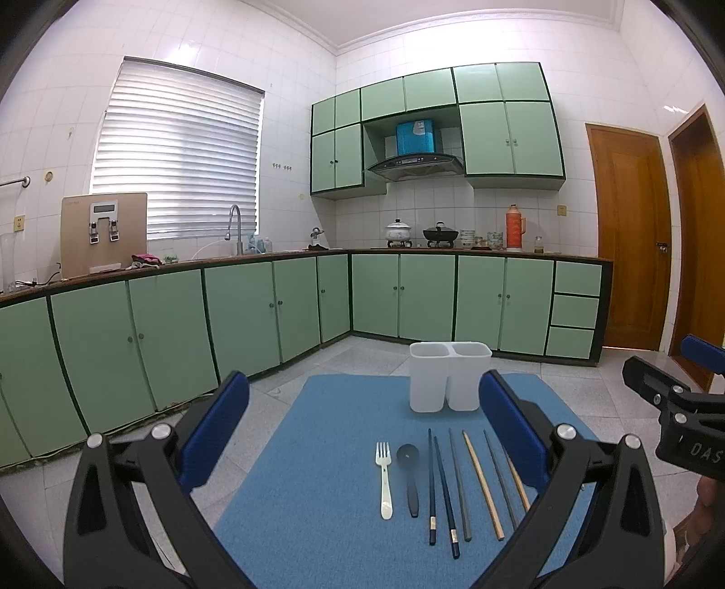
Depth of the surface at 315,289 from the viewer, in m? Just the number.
2.03
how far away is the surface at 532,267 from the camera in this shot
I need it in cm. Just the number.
164
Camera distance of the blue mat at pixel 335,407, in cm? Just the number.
51
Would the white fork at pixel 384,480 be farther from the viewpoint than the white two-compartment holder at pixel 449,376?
no
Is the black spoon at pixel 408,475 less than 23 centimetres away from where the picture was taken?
no
